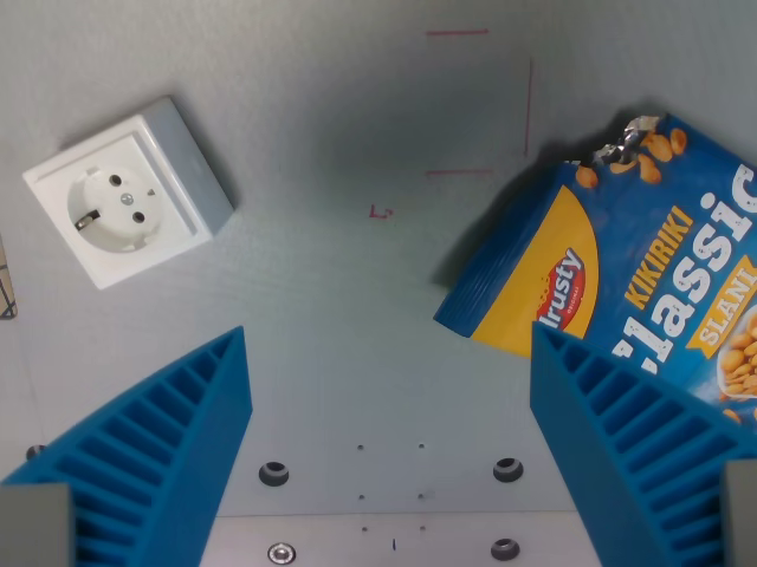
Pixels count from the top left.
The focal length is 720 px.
(1) If someone accidentally deleted half the image and the white socket vanished, which half went, right or left?
Solution: left
(2) If the snack bag near [627, 253] were slid straight up to the top edge of the photo, would it still be in the right half?
Solution: yes
(3) If only the left half of the picture were blacked out, would the white socket be mostly blacked out too?
Solution: yes
